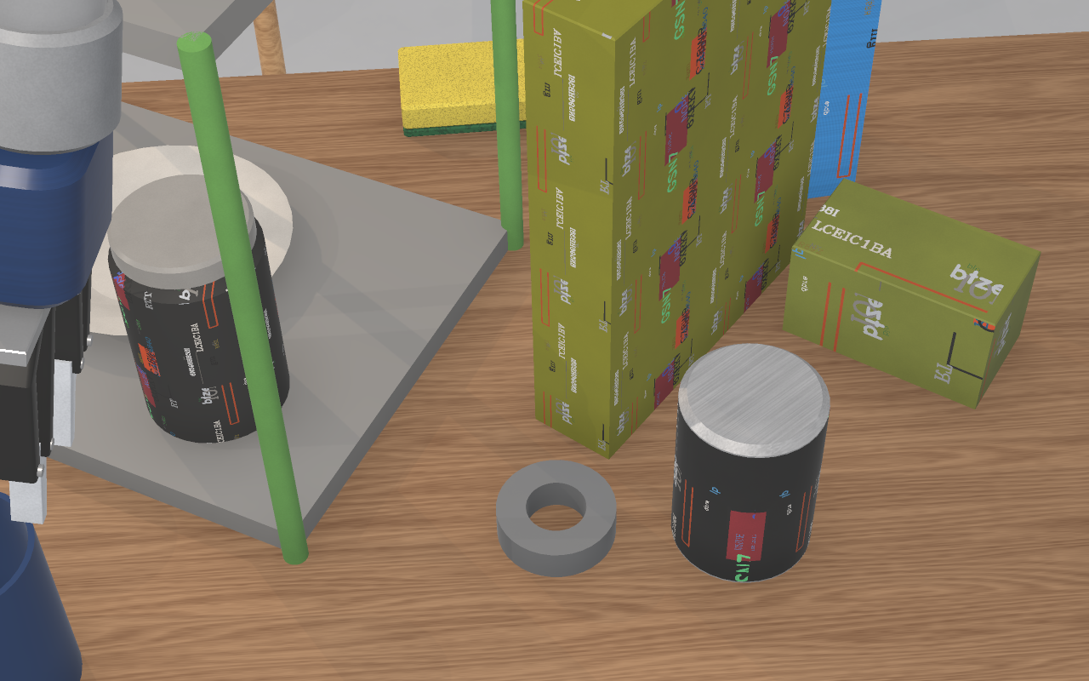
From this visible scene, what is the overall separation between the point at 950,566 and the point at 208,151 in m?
0.45

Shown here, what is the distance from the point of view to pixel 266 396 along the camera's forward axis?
83.6 centimetres

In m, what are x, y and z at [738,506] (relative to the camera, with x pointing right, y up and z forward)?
(0.096, -0.081, 0.869)

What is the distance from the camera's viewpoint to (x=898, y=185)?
1.13 meters

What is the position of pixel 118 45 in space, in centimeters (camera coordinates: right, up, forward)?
(-13.7, 9.5, 56.9)

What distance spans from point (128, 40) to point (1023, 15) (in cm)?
181.2

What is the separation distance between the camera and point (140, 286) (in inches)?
34.87

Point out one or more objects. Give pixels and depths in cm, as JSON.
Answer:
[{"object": "sponge", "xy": [452, 88], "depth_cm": 116.3}]

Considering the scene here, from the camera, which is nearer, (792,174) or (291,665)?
(291,665)

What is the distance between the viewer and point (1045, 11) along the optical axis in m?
2.32

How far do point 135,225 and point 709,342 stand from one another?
0.34m

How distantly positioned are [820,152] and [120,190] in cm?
43.5

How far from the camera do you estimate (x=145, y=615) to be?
912 millimetres

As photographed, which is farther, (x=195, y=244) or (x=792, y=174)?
(x=792, y=174)

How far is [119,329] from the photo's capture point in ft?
3.31

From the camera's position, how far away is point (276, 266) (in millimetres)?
1042

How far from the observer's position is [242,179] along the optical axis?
1.10 metres

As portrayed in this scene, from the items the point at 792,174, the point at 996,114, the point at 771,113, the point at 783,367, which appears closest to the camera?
the point at 783,367
